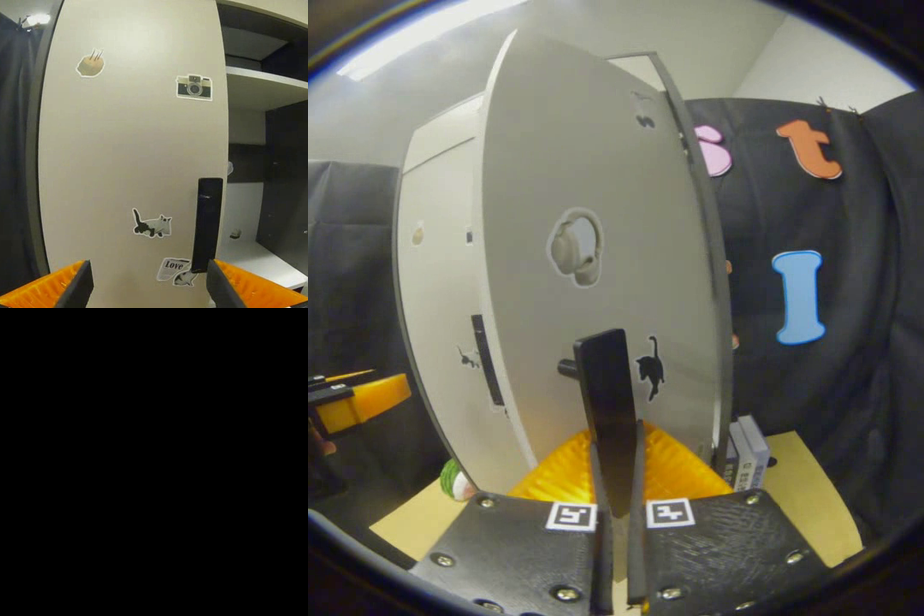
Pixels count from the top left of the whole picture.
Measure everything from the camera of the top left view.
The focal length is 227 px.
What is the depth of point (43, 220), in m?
0.270
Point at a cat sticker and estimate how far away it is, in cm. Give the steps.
Location: (151, 224)
Edge pixels: (134, 221), (171, 229)
Size in the image = sqrt((171 - 134)^2 + (229 - 221)^2) = 38 px
Real size: about 5.0 cm
Distance = focal length * real size / size in the image = 227 * 5.0 / 38 = 29.9 cm
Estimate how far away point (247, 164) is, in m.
0.604
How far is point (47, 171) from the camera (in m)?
0.267
